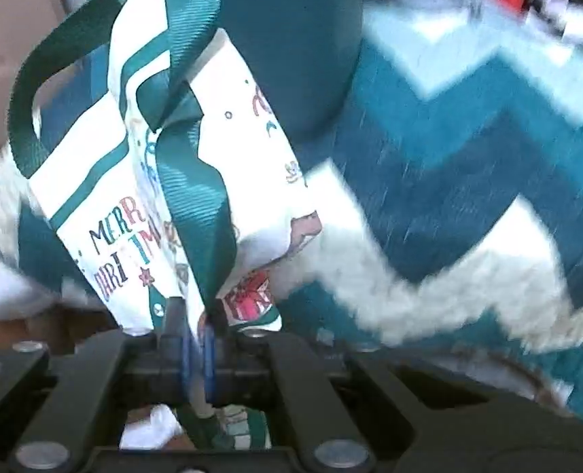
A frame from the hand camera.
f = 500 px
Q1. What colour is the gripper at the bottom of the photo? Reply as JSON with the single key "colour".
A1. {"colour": "black"}

Q2. distance from camera to the teal-and-cream zigzag blanket near (x=509, y=191)? Roughly is fine. Say it as you would aloud.
A2. thirty-six centimetres

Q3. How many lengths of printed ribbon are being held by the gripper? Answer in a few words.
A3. Just one, looped over

Q4. Checking: how far is pixel (x=357, y=372) from my camera right now? Roughly is fine. Say it as you would aloud.
A4. nine centimetres

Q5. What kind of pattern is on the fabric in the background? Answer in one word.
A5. Zigzag

